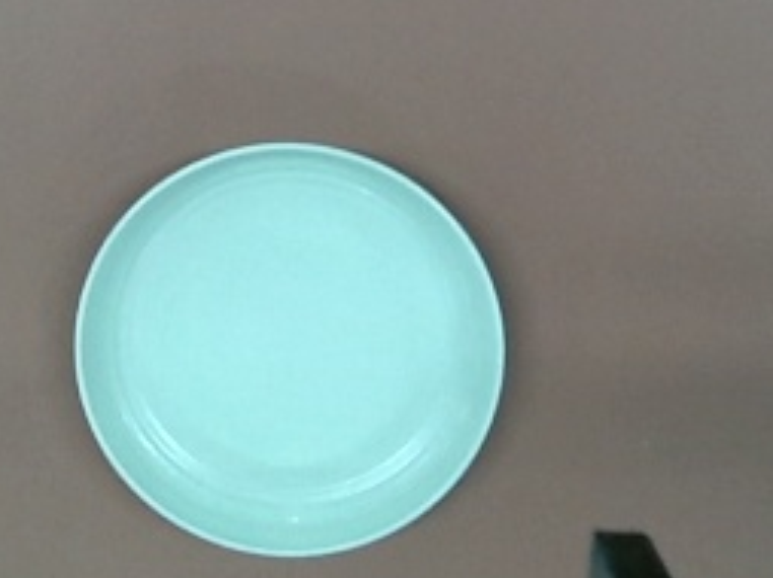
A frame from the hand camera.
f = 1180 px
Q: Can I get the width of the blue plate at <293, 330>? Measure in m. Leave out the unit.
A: 0.199
